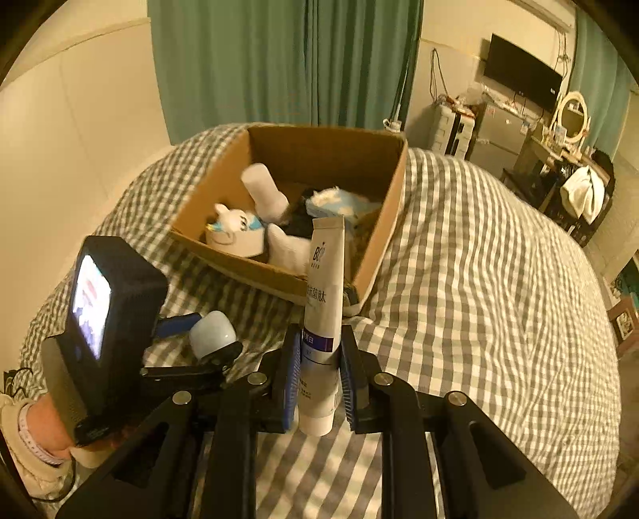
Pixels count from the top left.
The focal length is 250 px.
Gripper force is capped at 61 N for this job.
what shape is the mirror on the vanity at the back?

Oval

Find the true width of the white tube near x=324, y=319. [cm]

1.7

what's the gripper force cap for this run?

The gripper force cap is 61 N.

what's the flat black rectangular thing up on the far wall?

It's a wall-mounted TV.

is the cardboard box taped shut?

No, it's open.

